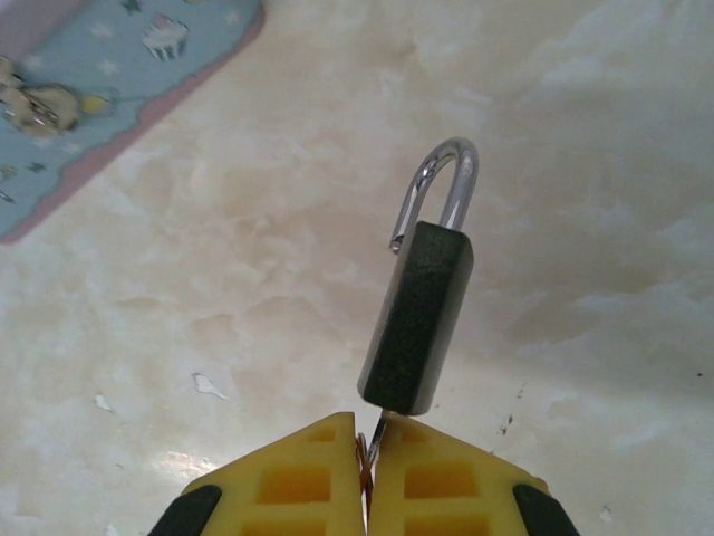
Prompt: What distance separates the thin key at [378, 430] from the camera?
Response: The thin key at [378, 430] sits about 0.08 metres away.

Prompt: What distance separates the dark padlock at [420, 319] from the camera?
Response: The dark padlock at [420, 319] sits about 0.07 metres away.

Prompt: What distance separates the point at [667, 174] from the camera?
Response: The point at [667, 174] sits about 0.14 metres away.

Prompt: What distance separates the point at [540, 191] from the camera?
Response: The point at [540, 191] sits about 0.15 metres away.

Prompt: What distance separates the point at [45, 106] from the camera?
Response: The point at [45, 106] sits about 0.16 metres away.

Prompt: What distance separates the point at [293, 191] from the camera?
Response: The point at [293, 191] sits about 0.18 metres away.

